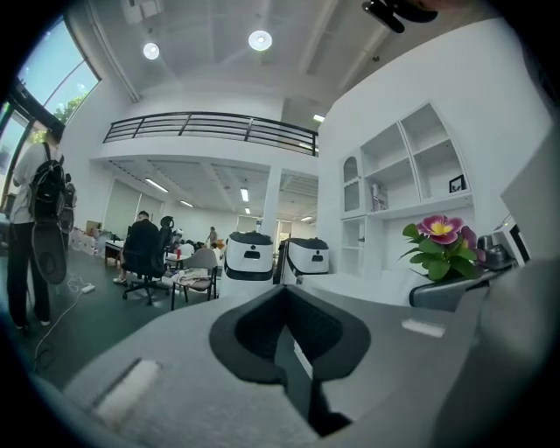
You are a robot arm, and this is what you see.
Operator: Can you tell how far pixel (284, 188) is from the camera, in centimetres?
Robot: 356.2
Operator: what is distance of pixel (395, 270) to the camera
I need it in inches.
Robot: 32.9
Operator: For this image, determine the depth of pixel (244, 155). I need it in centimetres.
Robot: 229.9
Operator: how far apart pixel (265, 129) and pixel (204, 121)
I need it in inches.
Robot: 58.1
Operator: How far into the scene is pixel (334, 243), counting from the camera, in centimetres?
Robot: 174.7
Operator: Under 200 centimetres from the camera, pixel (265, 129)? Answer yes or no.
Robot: No.
